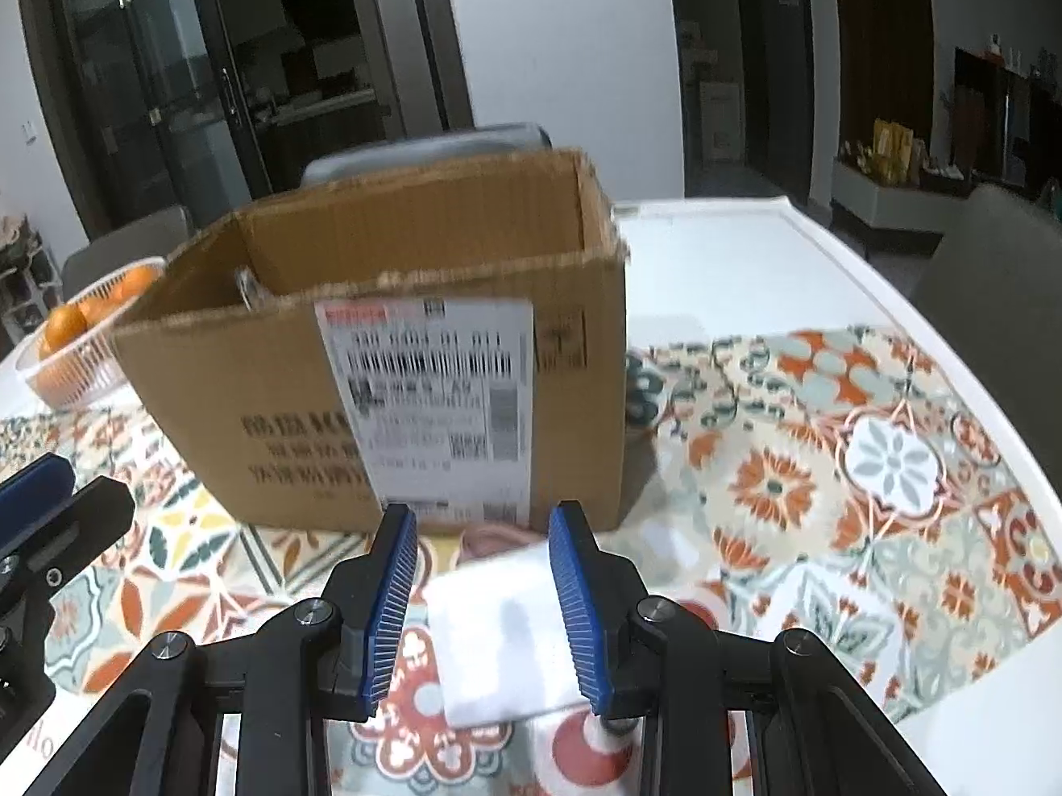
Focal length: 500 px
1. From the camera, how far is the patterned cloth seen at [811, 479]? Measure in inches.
About 9.0 inches
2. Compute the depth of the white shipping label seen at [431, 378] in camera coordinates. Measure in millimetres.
About 175 millimetres
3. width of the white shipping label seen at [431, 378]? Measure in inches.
About 2.8 inches
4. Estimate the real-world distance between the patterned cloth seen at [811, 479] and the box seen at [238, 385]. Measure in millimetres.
About 292 millimetres
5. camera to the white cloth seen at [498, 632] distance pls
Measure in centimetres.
About 18.7 centimetres
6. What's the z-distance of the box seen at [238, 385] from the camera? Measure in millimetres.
About 188 millimetres
